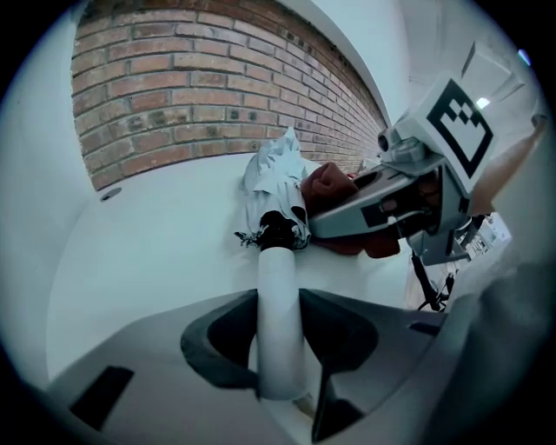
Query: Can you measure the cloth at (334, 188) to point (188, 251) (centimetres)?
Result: About 17.3 centimetres.
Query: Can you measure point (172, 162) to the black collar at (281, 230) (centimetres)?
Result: About 47.2 centimetres.
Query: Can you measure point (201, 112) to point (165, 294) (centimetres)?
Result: About 50.5 centimetres.
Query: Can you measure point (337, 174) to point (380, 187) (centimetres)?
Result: About 4.0 centimetres.
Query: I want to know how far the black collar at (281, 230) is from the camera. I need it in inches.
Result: About 4.7 inches.
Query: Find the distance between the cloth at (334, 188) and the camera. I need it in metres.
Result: About 0.108 metres.
